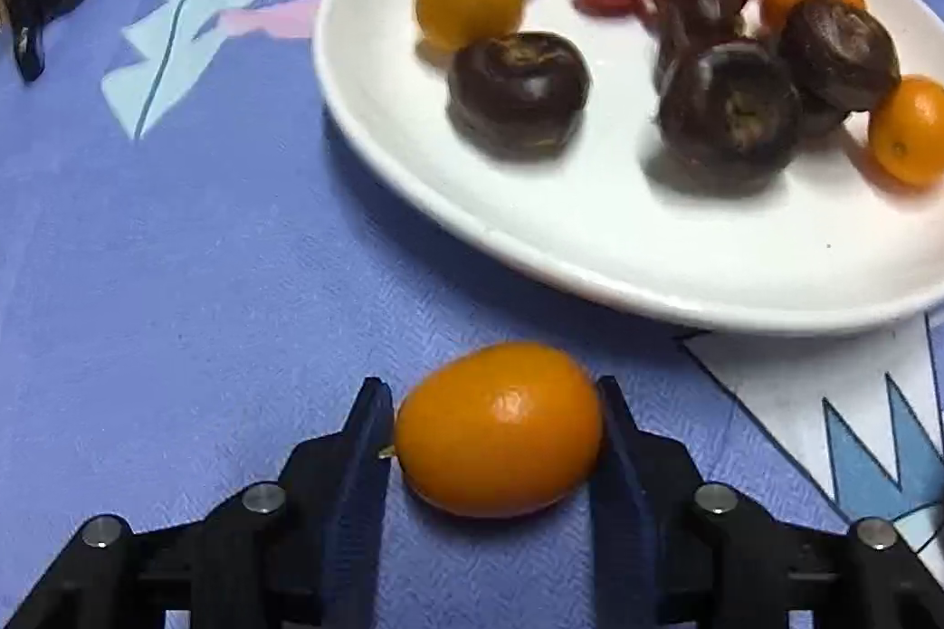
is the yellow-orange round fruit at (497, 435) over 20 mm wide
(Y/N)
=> Y.
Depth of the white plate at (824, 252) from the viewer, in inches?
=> In camera coordinates, the white plate at (824, 252) has a depth of 5.4 in.
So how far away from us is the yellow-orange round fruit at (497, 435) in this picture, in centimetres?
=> The z-distance from the camera to the yellow-orange round fruit at (497, 435) is 9.1 cm.
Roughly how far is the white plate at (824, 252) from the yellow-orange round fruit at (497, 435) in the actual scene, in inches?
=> The actual distance between the white plate at (824, 252) and the yellow-orange round fruit at (497, 435) is close to 4.3 in.
